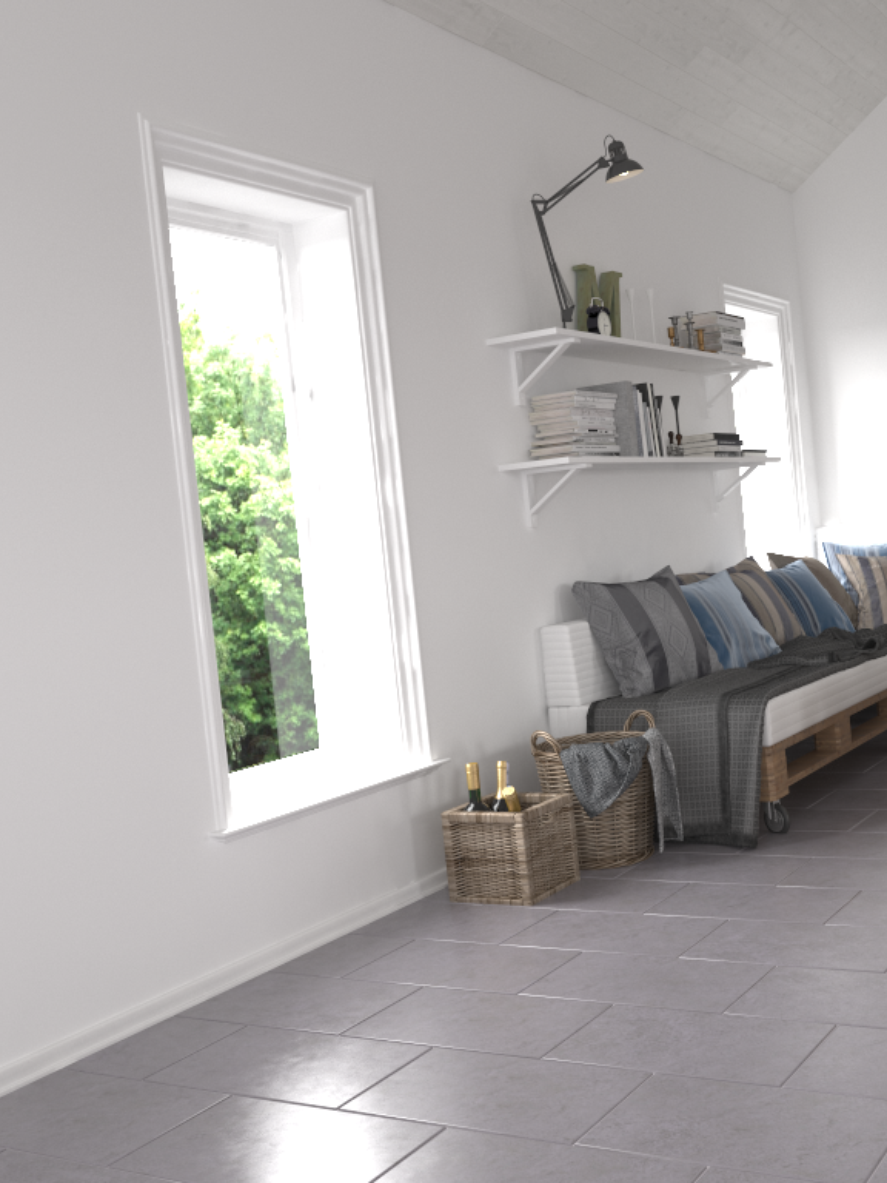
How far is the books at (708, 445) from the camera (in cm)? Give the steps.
Endpoints: (675, 446), (741, 441)
True size ~ 27.1 cm
Size in the image = sqrt((741 - 675)**2 + (446 - 441)**2) = 66 px
Focal length ~ 1370 px
Distance = focal length * true size / size in the image = 1370 * 27.1 / 66 = 562.5 cm
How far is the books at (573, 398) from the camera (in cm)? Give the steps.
Endpoints: (529, 399), (616, 399)
True size ~ 30.0 cm
Size in the image = 616 - 529 = 87 px
Distance = focal length * true size / size in the image = 1370 * 30.0 / 87 = 472.4 cm
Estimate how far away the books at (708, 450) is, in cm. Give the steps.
Endpoints: (682, 449), (741, 449)
True size ~ 24.1 cm
Size in the image = 741 - 682 = 59 px
Distance = focal length * true size / size in the image = 1370 * 24.1 / 59 = 559.6 cm
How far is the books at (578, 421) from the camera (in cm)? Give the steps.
Endpoints: (531, 422), (614, 418)
True size ~ 28.7 cm
Size in the image = sqrt((614 - 531)**2 + (422 - 418)**2) = 83 px
Distance = focal length * true size / size in the image = 1370 * 28.7 / 83 = 473.7 cm
